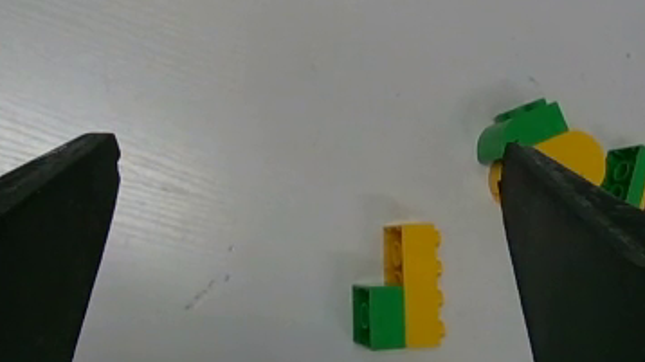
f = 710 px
If you swept your eyes up from the bottom edge of the picture, which of the green brick at column 627, row 164 or the green lego at column 379, row 305 would you come to first?
The green lego

Suppose the green brick at column 627, row 164 gets nudged to the left in the picture; would it end up more centred?
Yes

Suppose the frame were flipped horizontally; would the green lego at column 379, row 305 then be leftward of the green brick at column 627, row 164?
No

